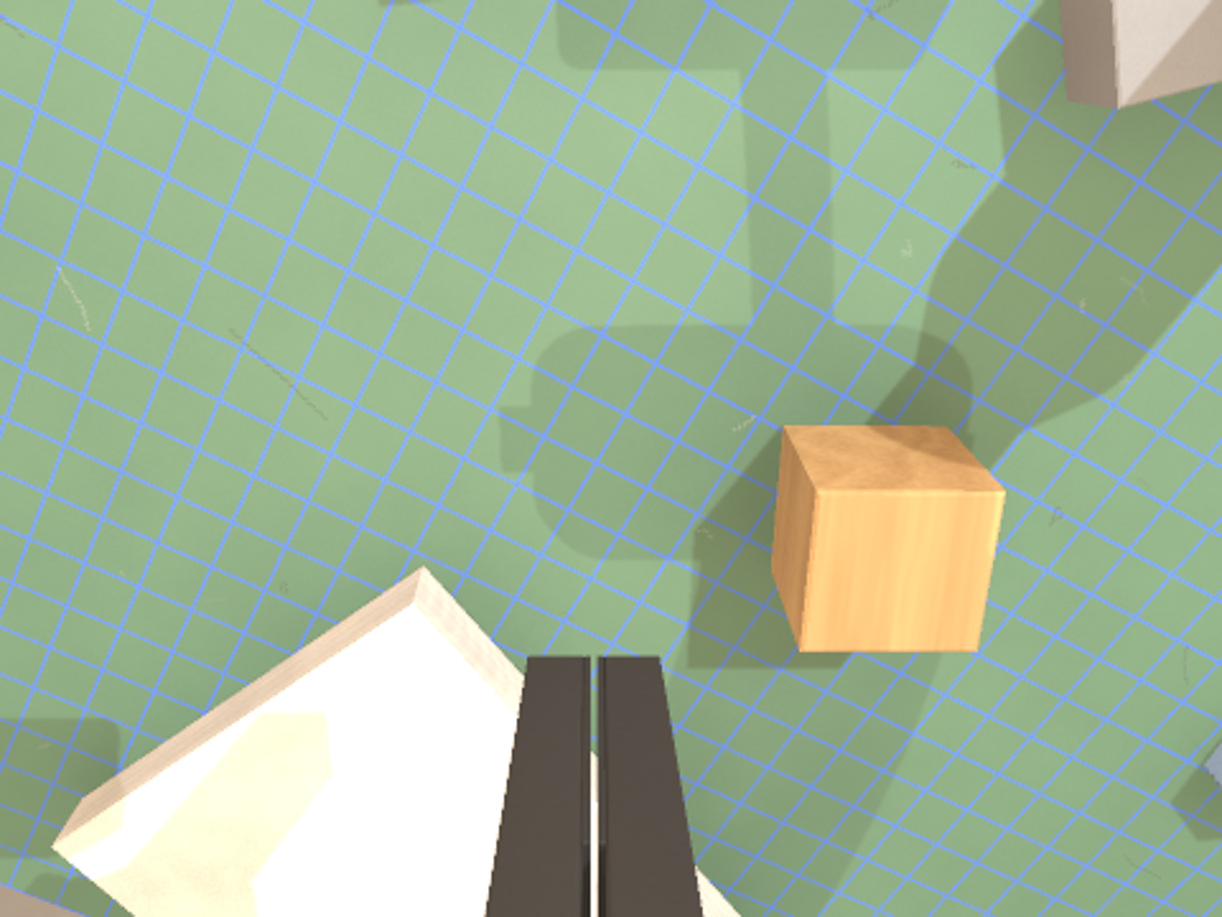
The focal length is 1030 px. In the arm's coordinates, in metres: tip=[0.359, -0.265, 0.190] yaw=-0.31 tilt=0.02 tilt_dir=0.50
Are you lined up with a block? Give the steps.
Block: at (884, 538)
Where the gripper would land: (587, 362)
Error right in the image ≈ 0.065 m
Error up in the image ≈ -0.027 m
Image right, in the arm's axes = (cos(yaw), sin(yaw)) = (cos(-0.31), sin(-0.31)) = (0.952, -0.305)
Image up, in the arm's axes = (-sin(yaw), cos(yaw)) = (0.305, 0.952)
Move = error right · image right + error up · image up = 0.065 · (0.952, -0.305) + (-0.027) · (0.305, 0.952) = (0.054, -0.046) m
New position = tip + move = (0.359, -0.265) + (0.054, -0.046) = (0.413, -0.311) m
Length of the move = √(0.054² + (-0.046)²) = 0.071 m
Lined up (within 0.02 m)? 0.071 ≥ 0.02, so no
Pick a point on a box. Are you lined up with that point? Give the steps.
Box: at (329, 783)
Where the gripper would land: (587, 362)
Error right in the image ≈ -0.068 m
Error up in the image ≈ -0.111 m
Image right, in the arm's axes = (cos(yaw), sin(yaw)) = (cos(-0.31), sin(-0.31)) = (0.952, -0.305)
Image up, in the arm's axes = (-sin(yaw), cos(yaw)) = (0.305, 0.952)
Move = error right · image right + error up · image up = -0.068 · (0.952, -0.305) + (-0.111) · (0.305, 0.952) = (-0.099, -0.085) m
New position = tip + move = (0.359, -0.265) + (-0.099, -0.085) = (0.260, -0.350) m
Length of the move = √((-0.099)² + (-0.085)²) = 0.130 m
Lined up (within 0.02 m)? 0.130 ≥ 0.02, so no
